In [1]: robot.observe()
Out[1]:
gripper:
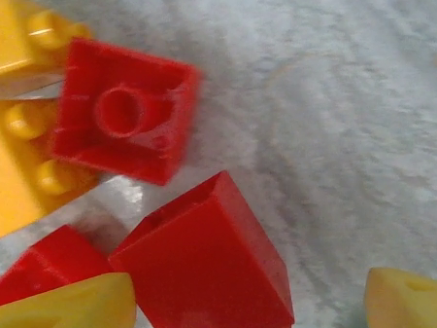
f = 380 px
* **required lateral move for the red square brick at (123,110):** left
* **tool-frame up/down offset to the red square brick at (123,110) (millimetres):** up by 38
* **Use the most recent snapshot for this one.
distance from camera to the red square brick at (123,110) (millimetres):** 99
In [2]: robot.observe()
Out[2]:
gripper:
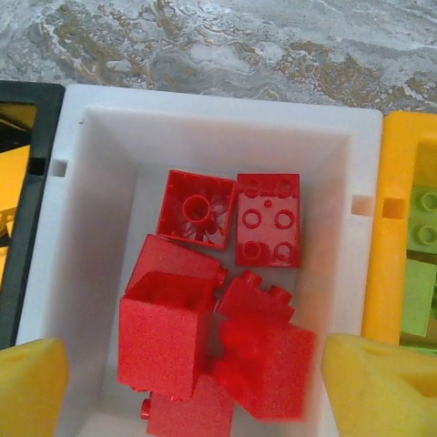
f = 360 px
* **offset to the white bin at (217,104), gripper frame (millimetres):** right by 9, up by 54, forward by 68
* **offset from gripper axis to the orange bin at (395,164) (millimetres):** right by 68, up by 38
